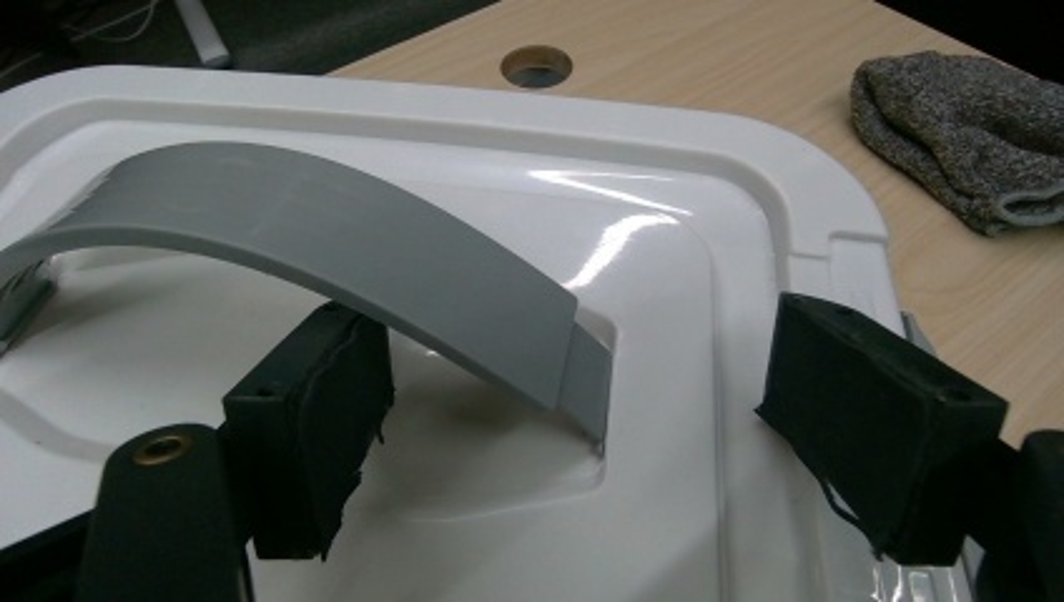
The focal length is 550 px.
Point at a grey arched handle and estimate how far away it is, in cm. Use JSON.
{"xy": [267, 206], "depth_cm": 8.3}
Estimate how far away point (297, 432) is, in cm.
6.6
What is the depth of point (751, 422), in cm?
12.0
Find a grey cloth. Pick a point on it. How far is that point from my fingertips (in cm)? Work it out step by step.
Where the fingertips would meet: pixel (581, 332), depth ≈ 11.2 cm
Grey cloth: pixel (959, 119), depth ≈ 28.9 cm
Forward = object depth − fingertip depth = 28.9 − 11.2 = 17.7 cm
Right of the fingertips ≈ 22.0 cm
Down from the fingertips ≈ -10.4 cm
Distance = √(forward² + right² + down²) = √(17.7² + 22.0² + (-10.4)²) = 30.1 cm
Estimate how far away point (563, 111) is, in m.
0.19
